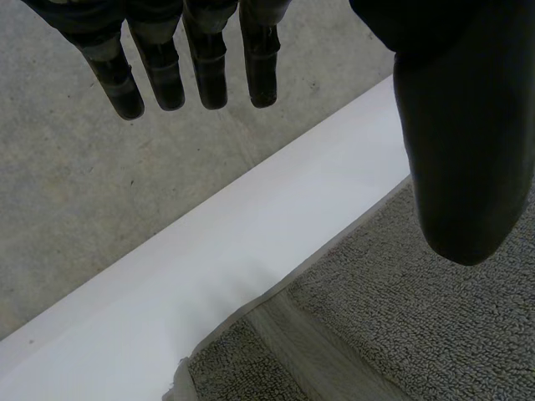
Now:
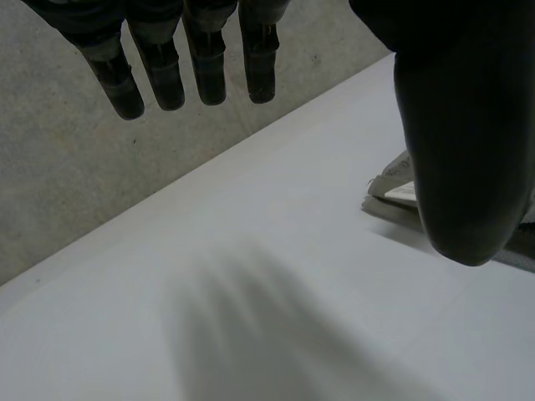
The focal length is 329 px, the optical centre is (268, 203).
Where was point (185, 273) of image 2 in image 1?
[193, 337]
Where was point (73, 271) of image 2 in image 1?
[69, 329]
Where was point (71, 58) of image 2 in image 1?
[64, 102]
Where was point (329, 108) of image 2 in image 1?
[333, 136]
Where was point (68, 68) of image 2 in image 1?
[61, 112]
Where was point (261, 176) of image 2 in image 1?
[268, 215]
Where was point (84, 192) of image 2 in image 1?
[81, 239]
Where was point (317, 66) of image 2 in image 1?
[316, 93]
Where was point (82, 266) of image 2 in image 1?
[79, 324]
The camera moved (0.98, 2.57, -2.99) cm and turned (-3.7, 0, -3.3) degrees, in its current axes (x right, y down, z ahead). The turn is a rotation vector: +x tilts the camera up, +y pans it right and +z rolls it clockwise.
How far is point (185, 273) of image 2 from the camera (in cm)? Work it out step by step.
Same point in image 1: (193, 337)
Lens distortion: small
Corrected for the turn = (193, 337) rotated by (3.7, 0, 3.3) degrees = (188, 308)
Parallax in y = 308 - 273 = 35 px
Pixels from centre = 308 - 203 = 105 px
Depth = (focal length × move down - pixels from centre × move ahead) / parallax = (329 × 2.57 - 105 × (-2.99)) / 35 = (845.53 - (-313.95)) / 35 = 1159.48 / 35 = 33.1 cm
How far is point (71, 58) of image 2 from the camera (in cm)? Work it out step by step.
Same point in image 1: (64, 102)
Lens distortion: small
Corrected for the turn = (64, 102) rotated by (3.7, 0, 3.3) degrees = (66, 66)
Parallax in y = 66 - 58 = 8 px, too small to triangulate
Estimated depth ≈ 51.9 cm
